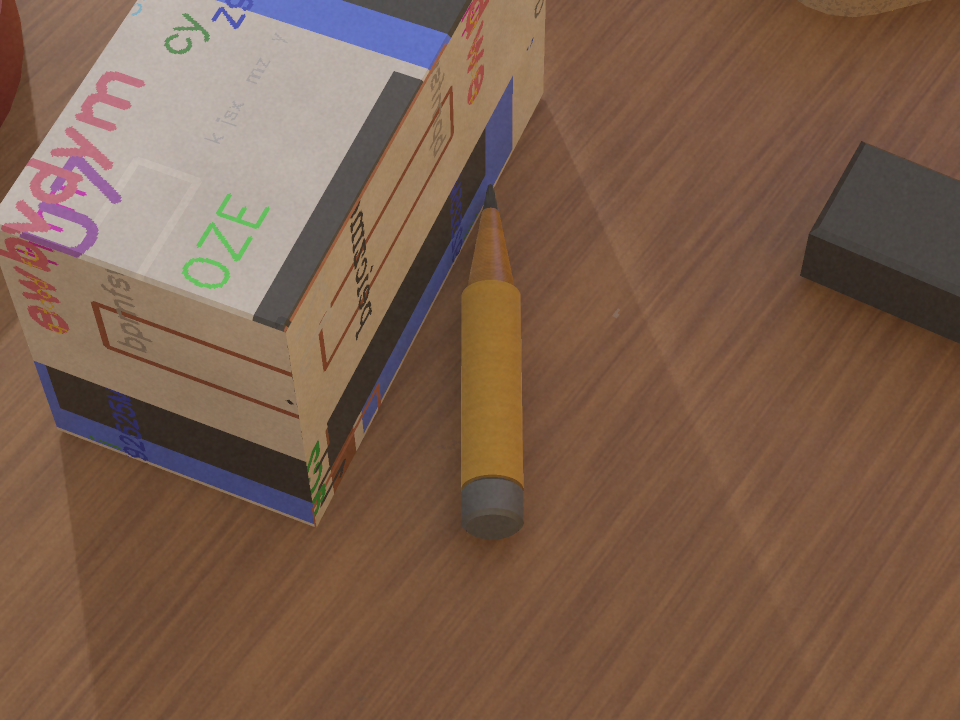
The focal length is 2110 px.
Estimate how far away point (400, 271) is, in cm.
43.9
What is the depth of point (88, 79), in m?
0.411
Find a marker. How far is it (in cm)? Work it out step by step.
Position in the image: (491, 388)
Opposite edges: (461, 362), (521, 362)
Apparent span = 521 - 461 = 60 px
Physical span ≈ 1.3 cm
Distance = focal length * physical span / apparent span = 2110 * 1.3 / 60 = 45.7 cm
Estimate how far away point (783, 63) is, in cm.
51.1
